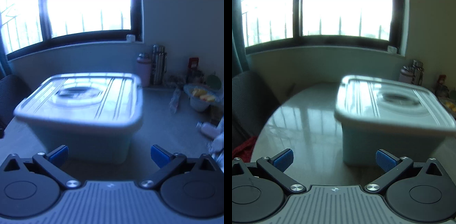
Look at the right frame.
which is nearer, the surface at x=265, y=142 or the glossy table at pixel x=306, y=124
the surface at x=265, y=142
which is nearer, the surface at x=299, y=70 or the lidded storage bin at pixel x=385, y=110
the lidded storage bin at pixel x=385, y=110
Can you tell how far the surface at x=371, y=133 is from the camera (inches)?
9.7 in
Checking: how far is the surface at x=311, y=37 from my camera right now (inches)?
31.5 in
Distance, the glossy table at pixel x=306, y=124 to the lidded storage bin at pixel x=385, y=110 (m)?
0.318 m
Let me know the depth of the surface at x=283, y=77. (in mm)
838 mm
